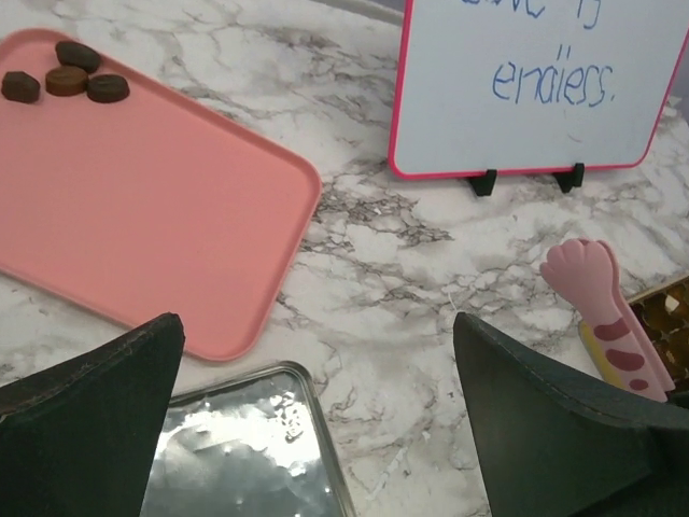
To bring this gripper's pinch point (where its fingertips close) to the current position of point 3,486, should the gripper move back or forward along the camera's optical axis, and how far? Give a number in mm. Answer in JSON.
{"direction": "back", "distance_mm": 81}

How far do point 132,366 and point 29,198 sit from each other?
32.7 cm

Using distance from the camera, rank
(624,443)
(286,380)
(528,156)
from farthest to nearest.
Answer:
(528,156) → (286,380) → (624,443)

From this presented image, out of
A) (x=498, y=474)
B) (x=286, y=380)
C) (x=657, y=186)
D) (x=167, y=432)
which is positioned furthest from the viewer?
(x=657, y=186)

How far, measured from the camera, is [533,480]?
90 millimetres

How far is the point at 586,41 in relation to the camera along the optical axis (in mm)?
522

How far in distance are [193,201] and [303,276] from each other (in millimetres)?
118

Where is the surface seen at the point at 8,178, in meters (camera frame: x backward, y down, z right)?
(-0.362, -0.063, -0.266)

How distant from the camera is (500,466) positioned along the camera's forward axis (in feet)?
0.353

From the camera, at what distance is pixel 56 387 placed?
8.5cm

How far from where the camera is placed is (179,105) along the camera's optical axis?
0.448 metres

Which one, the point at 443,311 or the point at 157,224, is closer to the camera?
the point at 157,224

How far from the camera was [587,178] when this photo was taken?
0.649 meters

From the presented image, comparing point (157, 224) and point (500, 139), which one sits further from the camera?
point (500, 139)

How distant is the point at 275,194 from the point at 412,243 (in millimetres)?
151

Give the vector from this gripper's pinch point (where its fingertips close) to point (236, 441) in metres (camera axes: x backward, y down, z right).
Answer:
(-0.193, 0.115, -0.071)

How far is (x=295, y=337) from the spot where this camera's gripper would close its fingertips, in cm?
25.4

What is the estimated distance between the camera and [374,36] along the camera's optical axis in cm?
61.1

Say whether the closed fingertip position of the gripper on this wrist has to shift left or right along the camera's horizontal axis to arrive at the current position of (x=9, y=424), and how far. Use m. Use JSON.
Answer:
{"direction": "left", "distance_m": 0.041}

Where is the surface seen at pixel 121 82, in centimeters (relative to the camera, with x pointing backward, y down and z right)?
(-42.1, -16.0, -20.3)

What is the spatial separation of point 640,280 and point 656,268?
0.045 metres

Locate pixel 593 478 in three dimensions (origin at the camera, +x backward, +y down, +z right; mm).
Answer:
(-69, 33, 37)

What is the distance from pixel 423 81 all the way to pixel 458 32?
0.056m

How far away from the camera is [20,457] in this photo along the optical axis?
0.233 ft

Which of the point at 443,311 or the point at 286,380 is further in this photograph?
the point at 443,311

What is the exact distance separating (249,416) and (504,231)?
356 mm

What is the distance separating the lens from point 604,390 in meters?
0.085
